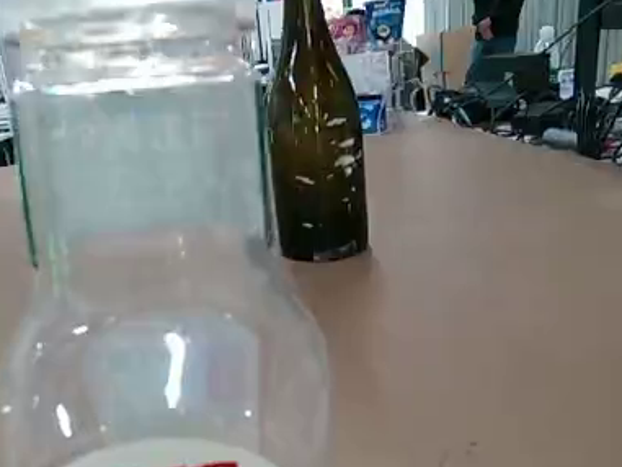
- What's the distance from my viewpoint to the spot at (213, 453)? I need it in m.
- 0.087 m
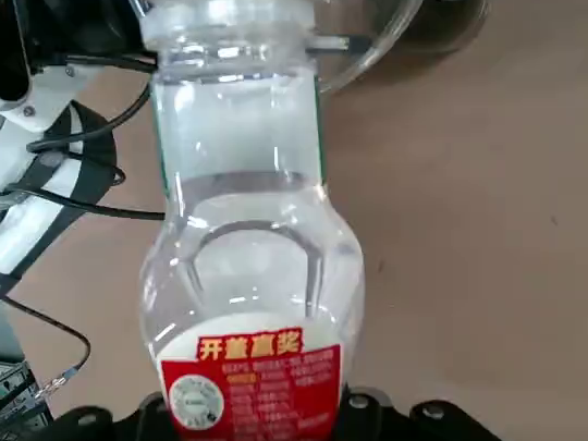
- What's the distance from my viewpoint to the drink bottle at pixel (244, 268)? I need it in m.
- 0.092 m
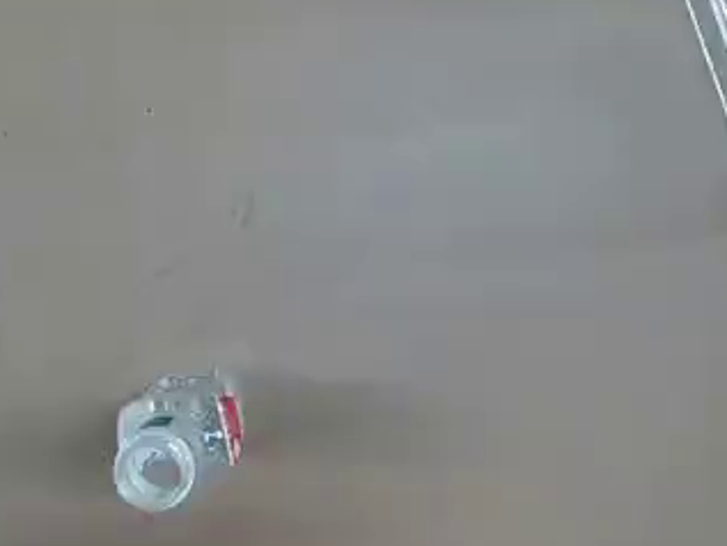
- What's the distance from my viewpoint to the drink at pixel (168, 448)? I need it in m.
- 0.435 m
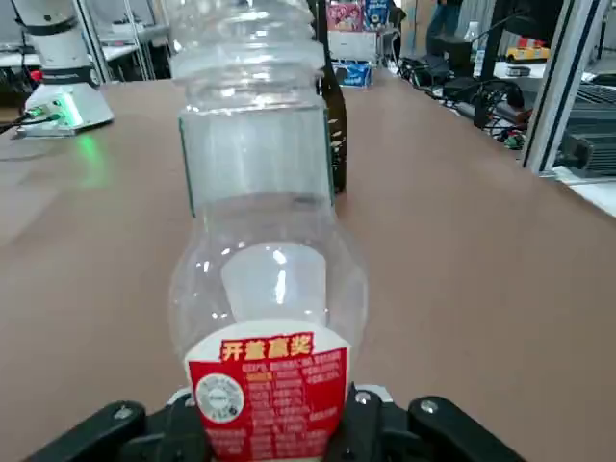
- What's the distance from my viewpoint to the spot at (457, 353)? I need it in m.
- 0.341 m
